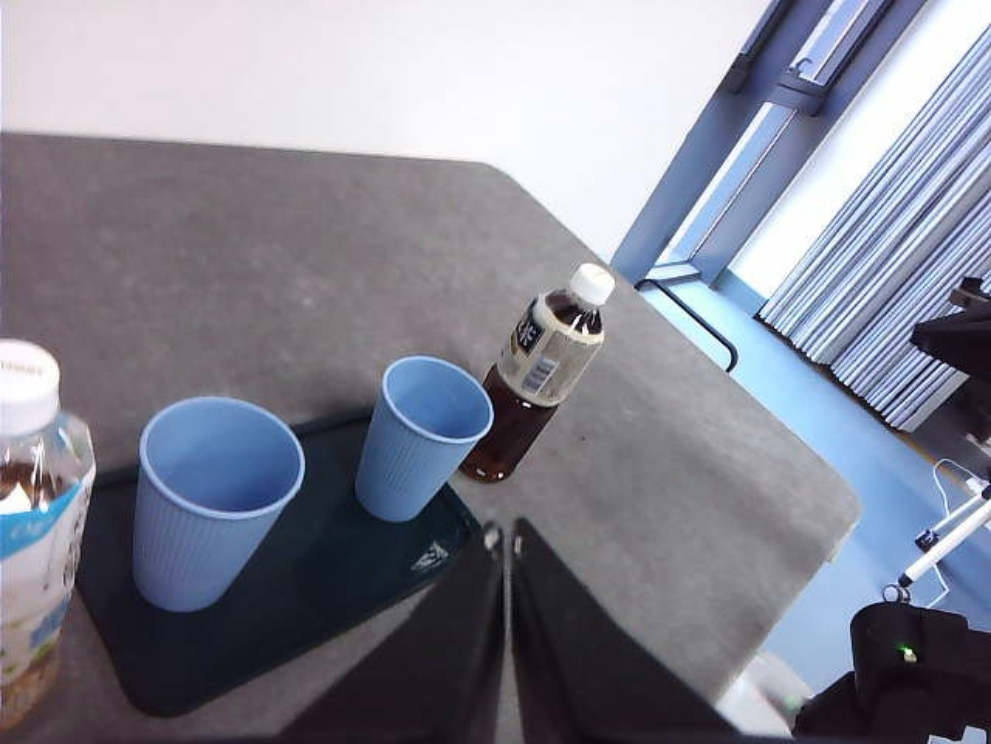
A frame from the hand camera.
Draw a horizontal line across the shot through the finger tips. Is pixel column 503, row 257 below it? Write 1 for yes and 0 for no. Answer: 0
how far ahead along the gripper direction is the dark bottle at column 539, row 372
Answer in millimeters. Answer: 401 millimeters
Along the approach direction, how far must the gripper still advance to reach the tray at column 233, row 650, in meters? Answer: 0.227 meters
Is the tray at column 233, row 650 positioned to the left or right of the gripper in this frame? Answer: Left
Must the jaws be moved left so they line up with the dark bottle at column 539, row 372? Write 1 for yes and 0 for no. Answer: 0
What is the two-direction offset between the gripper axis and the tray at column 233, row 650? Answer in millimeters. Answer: 162 millimeters left, 226 millimeters down
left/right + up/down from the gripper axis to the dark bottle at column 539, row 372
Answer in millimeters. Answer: 24 millimeters right, 118 millimeters down
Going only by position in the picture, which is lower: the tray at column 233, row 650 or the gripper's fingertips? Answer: The tray at column 233, row 650
